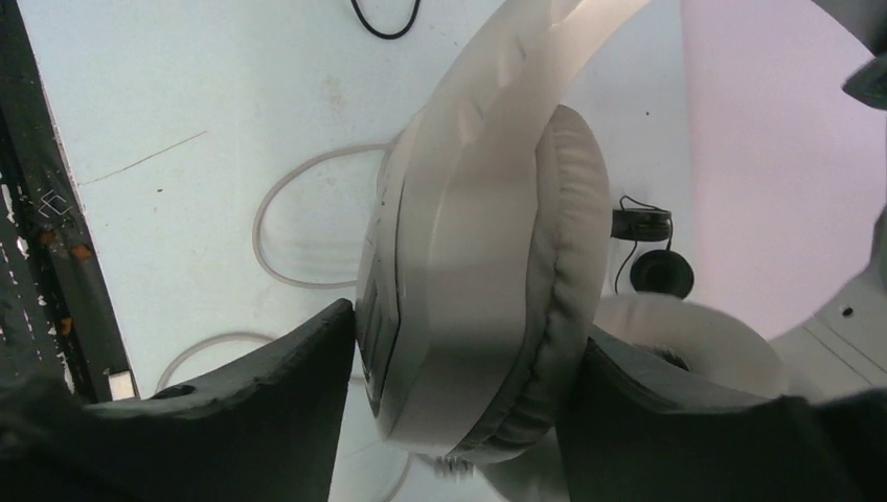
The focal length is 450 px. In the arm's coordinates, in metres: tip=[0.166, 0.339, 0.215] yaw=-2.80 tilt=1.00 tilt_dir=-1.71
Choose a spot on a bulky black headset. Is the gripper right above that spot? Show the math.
Bulky black headset: pixel (641, 224)
Spot straight below the gripper: (278, 269)
Error right in the picture ~ 0.374 m
Error up in the picture ~ 0.032 m
Picture right, in the arm's axes = (cos(yaw), sin(yaw)) = (cos(-2.80), sin(-2.80)) = (-0.942, -0.335)
Picture up, in the arm's axes = (-sin(yaw), cos(yaw)) = (0.335, -0.942)
Move = error right * picture right + error up * picture up = 0.374 * (-0.942, -0.335) + 0.032 * (0.335, -0.942) = (-0.342, -0.155) m
Target = tip + move = (0.166, 0.339) + (-0.342, -0.155) = (-0.176, 0.184) m
Length of the move = sqrt((-0.342)**2 + (-0.155)**2) = 0.375 m
Lined up (within 0.02 m)? 0.375 >= 0.02, so no
